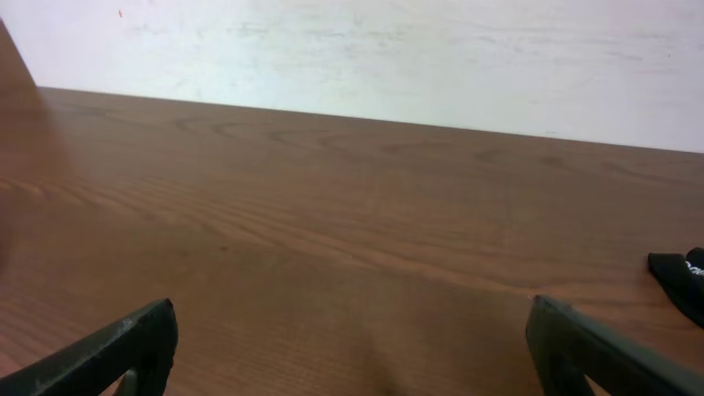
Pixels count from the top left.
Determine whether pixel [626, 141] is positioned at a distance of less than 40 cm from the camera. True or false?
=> False.
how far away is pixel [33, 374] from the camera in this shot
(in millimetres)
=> 61 mm.
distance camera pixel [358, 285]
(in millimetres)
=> 322 mm.
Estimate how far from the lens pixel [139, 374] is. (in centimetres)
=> 8.5 cm.
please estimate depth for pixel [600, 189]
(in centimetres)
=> 43.8 cm.
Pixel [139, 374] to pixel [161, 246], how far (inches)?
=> 12.7 in.
